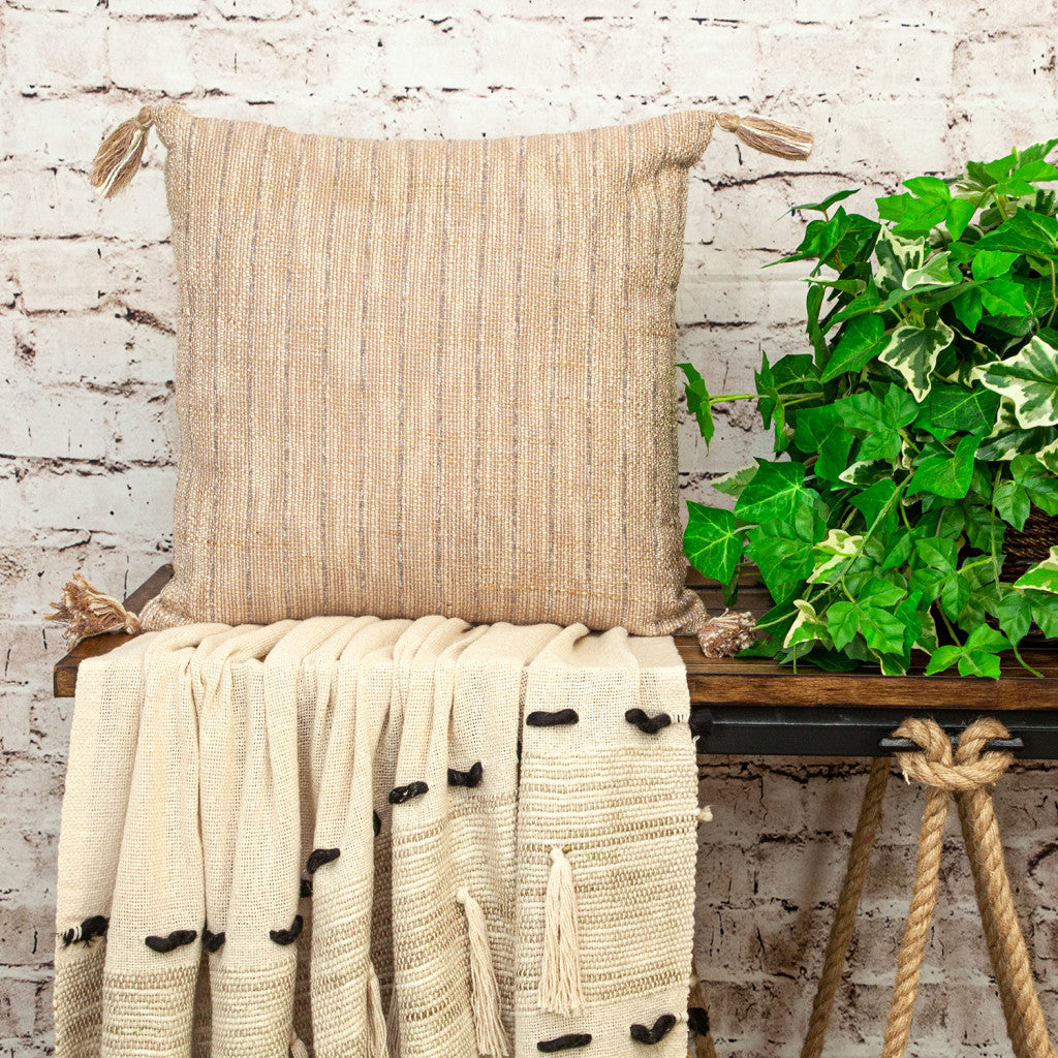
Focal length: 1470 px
Input: Give me the range from the camera to the green leaf at (x=780, y=557).
Output: approximately 4.5 feet
